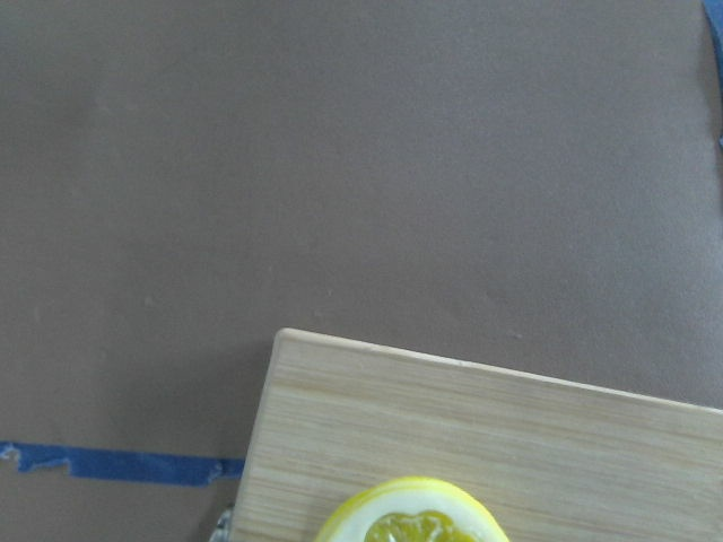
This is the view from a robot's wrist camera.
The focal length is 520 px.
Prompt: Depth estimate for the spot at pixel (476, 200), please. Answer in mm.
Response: 213 millimeters.

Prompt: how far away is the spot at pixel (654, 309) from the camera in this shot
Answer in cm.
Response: 20.2 centimeters.

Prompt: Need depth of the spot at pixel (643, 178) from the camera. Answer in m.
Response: 0.214 meters.

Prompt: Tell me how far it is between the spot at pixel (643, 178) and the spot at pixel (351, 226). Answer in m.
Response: 0.121 meters.

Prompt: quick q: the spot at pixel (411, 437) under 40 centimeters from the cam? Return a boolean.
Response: True

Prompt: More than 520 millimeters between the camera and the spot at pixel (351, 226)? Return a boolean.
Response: False

